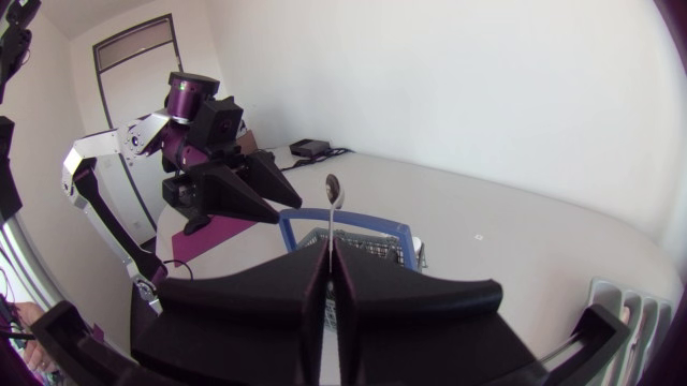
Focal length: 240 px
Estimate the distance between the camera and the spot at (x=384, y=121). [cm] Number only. 94.7
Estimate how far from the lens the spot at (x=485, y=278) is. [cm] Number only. 38.1
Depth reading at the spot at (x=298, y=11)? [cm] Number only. 101.3
